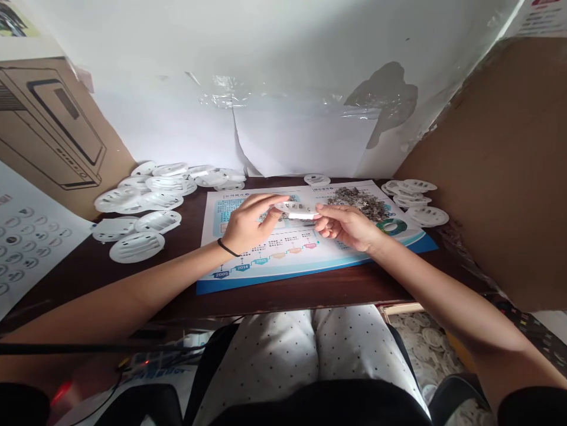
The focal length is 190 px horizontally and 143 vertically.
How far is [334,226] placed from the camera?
0.295 m

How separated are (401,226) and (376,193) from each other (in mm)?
138

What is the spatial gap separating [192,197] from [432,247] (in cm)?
52.1

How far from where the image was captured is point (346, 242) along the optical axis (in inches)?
11.04

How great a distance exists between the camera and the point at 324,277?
0.286 m

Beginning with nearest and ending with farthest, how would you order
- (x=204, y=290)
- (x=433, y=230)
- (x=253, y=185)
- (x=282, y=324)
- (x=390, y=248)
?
(x=390, y=248) < (x=204, y=290) < (x=433, y=230) < (x=282, y=324) < (x=253, y=185)

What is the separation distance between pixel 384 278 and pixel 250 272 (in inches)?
8.41

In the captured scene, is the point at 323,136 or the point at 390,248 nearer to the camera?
the point at 390,248

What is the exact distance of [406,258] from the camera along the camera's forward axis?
23.8 centimetres

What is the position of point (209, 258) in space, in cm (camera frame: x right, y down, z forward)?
(-9.8, 8.2, 27.3)

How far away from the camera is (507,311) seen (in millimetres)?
273

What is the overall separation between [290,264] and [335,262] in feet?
0.246

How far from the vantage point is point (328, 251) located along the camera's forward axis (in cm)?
32.4

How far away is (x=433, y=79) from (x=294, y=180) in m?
0.380

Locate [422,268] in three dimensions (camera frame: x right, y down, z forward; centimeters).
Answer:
(18.6, 9.8, 23.0)

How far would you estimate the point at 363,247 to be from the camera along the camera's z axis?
0.263 m

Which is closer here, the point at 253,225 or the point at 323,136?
the point at 253,225

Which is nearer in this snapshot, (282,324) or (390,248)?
(390,248)

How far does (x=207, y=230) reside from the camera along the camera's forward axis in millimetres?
368

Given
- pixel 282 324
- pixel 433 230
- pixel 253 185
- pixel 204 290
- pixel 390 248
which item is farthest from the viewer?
pixel 253 185

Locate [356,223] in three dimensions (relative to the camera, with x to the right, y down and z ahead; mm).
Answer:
(101, 19, 248)

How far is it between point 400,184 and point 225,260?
41.7cm

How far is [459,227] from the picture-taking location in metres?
0.332
